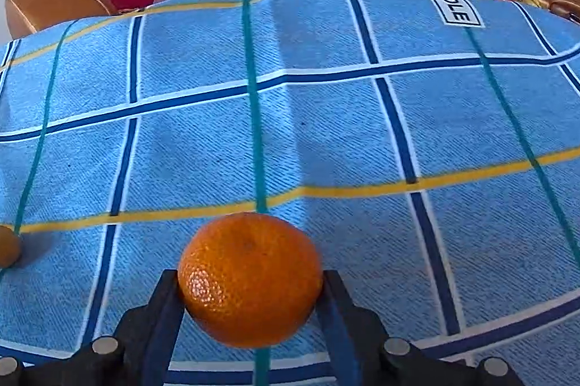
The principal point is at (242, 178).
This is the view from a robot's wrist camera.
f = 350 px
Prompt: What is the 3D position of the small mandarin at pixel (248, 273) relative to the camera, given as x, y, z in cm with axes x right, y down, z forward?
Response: (0.0, 2.4, 9.7)

